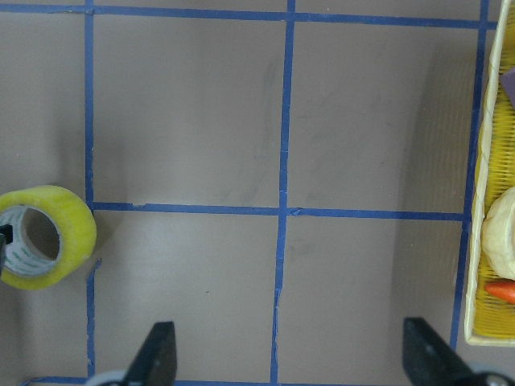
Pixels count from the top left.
Can you see if the tape at <30, 268> is left of the fingertips? Yes or no?
yes

How far is the tape at <30, 268> in front of your fingers, counting only the direction they point (cm)?
25.0

